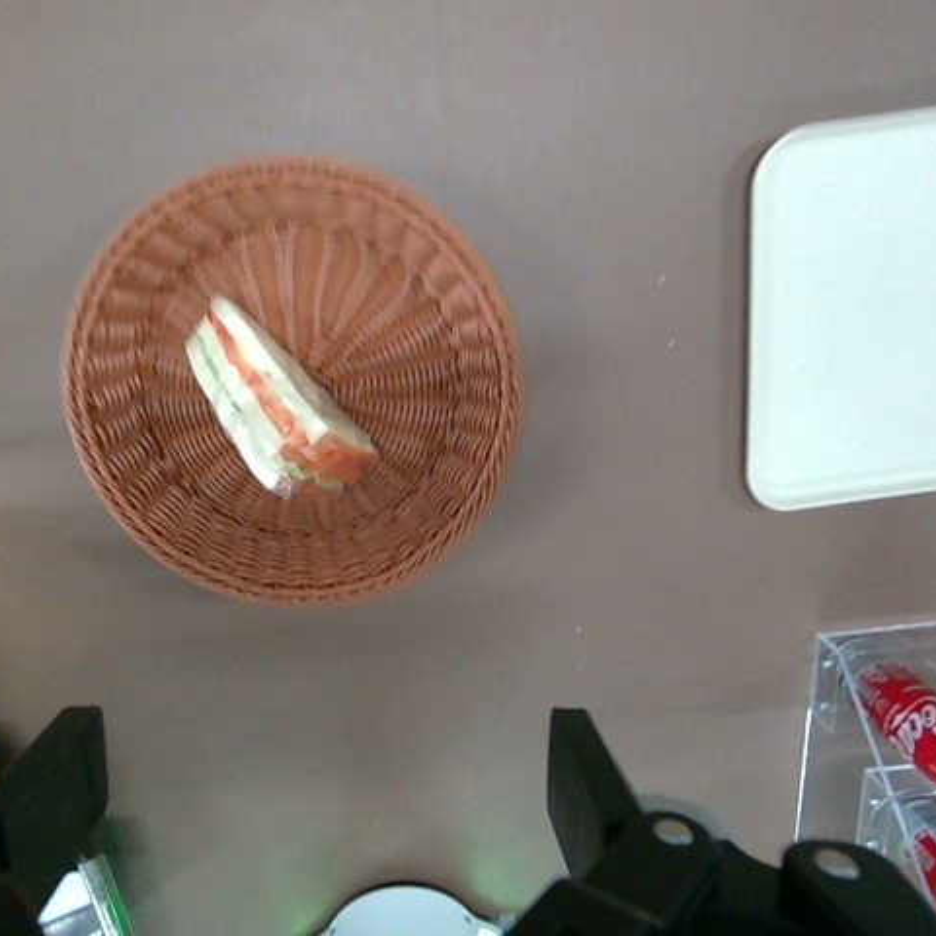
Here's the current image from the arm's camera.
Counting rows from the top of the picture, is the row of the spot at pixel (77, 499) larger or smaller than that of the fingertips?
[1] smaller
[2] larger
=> 1
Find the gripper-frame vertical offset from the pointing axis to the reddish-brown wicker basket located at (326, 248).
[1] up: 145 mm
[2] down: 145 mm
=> 1
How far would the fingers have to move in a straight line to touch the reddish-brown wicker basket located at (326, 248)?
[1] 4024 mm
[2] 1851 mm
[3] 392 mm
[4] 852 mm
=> 3
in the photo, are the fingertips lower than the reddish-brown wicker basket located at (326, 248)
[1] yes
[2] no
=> 1
